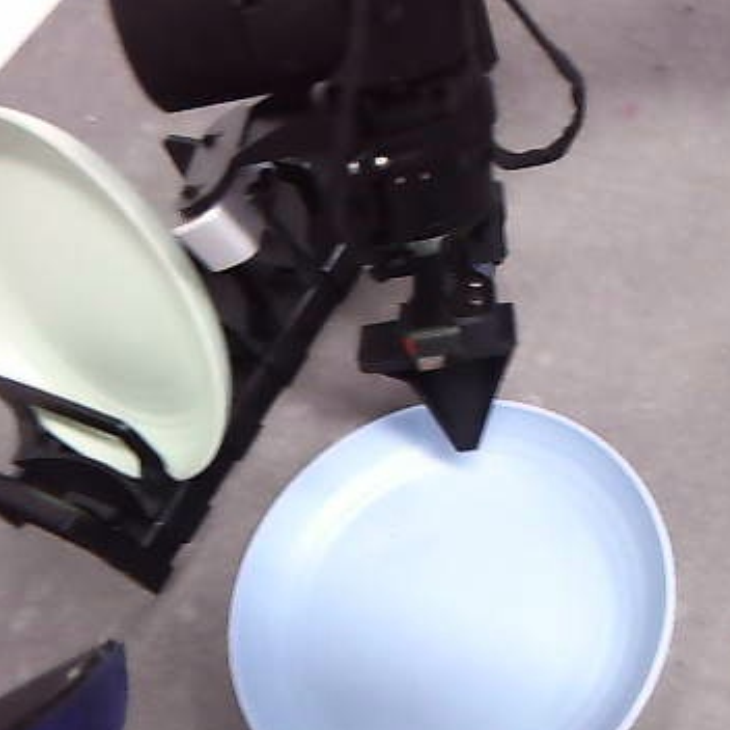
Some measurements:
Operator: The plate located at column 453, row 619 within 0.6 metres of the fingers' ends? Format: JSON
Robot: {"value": true}
